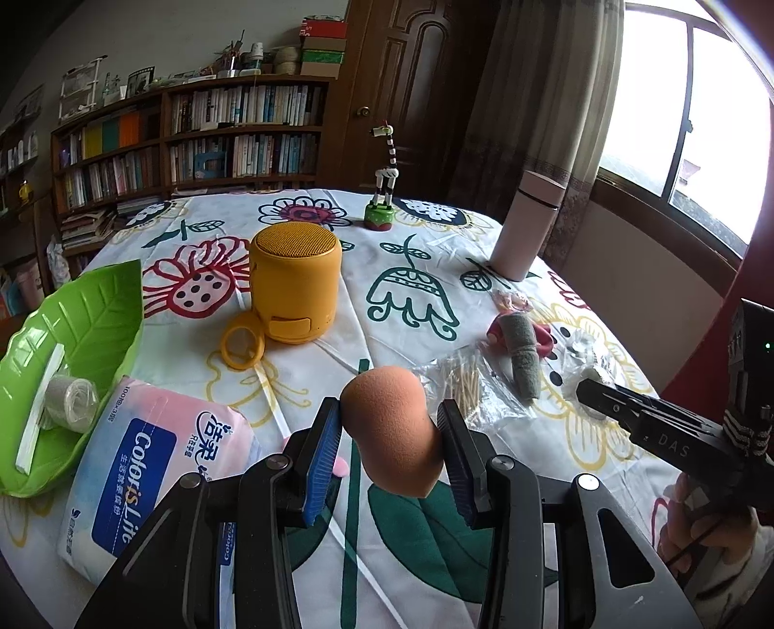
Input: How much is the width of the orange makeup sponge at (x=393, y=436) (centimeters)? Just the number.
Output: 3
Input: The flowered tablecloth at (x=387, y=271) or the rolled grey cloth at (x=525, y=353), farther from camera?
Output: flowered tablecloth
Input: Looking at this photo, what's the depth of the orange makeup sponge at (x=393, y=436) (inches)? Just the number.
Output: 4
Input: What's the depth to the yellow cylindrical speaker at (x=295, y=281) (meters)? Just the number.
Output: 0.19
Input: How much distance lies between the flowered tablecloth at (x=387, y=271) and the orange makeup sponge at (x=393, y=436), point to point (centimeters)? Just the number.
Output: 26
